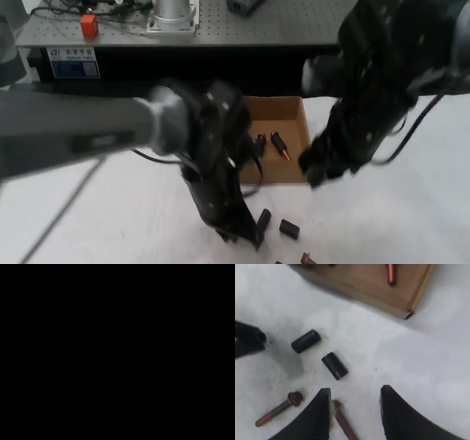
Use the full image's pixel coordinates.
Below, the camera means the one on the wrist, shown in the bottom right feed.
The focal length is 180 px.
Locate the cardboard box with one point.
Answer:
(381, 289)

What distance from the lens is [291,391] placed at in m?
0.23

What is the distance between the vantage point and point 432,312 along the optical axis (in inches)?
8.41

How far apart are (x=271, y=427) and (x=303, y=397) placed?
5.8cm

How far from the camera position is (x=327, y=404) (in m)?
0.10

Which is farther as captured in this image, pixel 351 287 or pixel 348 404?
pixel 348 404

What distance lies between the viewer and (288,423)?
23.4 centimetres

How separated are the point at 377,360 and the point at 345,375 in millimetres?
43

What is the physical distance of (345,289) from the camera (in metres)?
0.20

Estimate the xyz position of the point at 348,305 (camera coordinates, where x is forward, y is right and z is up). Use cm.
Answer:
(22.6, -0.8, 4.9)

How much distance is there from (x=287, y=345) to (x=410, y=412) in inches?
7.51

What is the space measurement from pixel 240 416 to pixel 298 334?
135 mm

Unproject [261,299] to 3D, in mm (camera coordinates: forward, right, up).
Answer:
(240, -122, 59)

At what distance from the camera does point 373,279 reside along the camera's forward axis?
22.0 cm

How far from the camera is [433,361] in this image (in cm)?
21.3

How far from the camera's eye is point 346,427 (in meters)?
0.22
